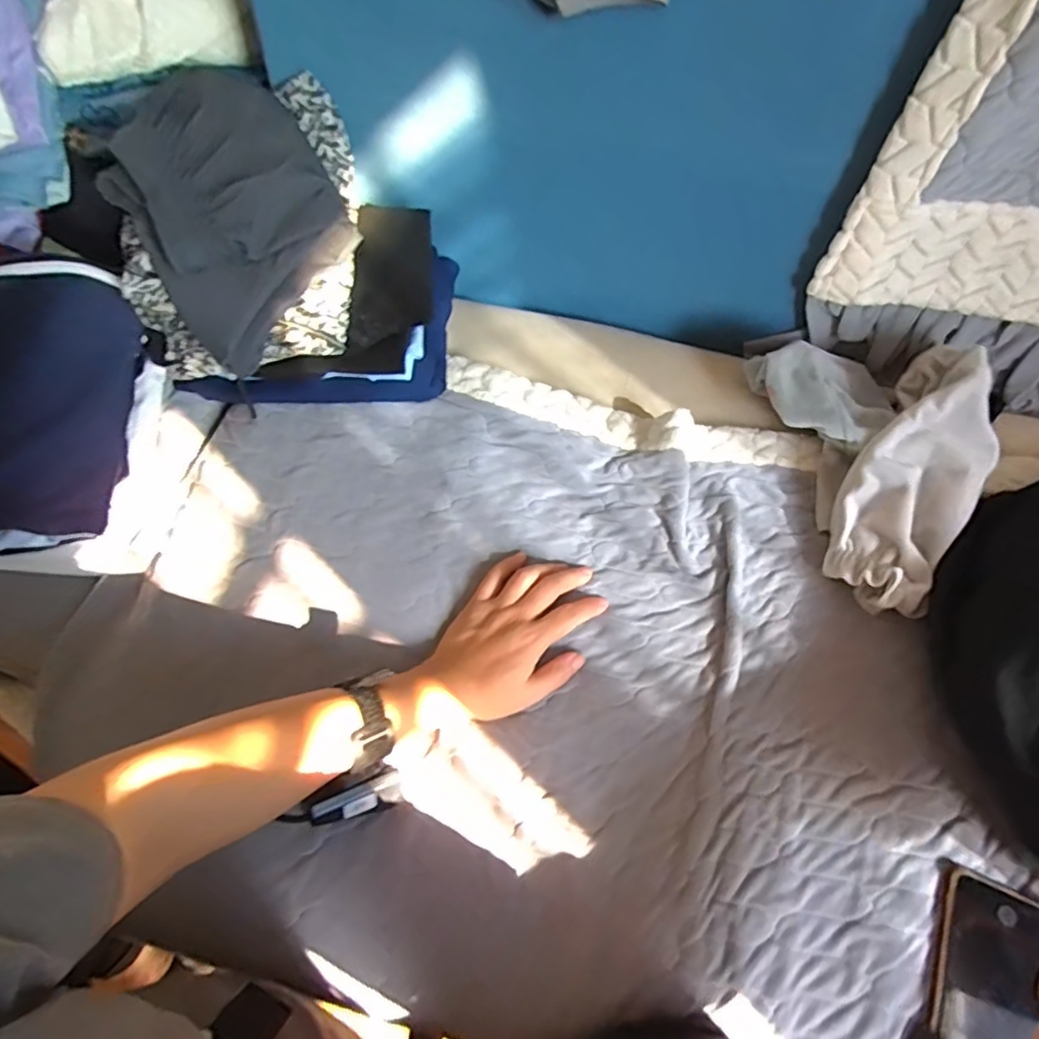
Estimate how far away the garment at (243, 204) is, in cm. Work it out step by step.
Endpoints: (154, 87), (291, 308)
Real span: about 22.6 cm
Span in pixels = sqrt((291 - 154)^2 + (308 - 87)^2) = 260 px
Focal length: about 600 px
Depth = focal length * real span / span in pixels = 600 * 22.6 / 260 = 52.2 cm
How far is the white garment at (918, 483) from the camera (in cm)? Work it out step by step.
Endpoints: (984, 348), (856, 599)
Real span: about 25.6 cm
Span in pixels = sqrt((984 - 856)^2 + (599 - 348)^2) = 282 px
Depth = focal length * real span / span in pixels = 600 * 25.6 / 282 = 54.5 cm
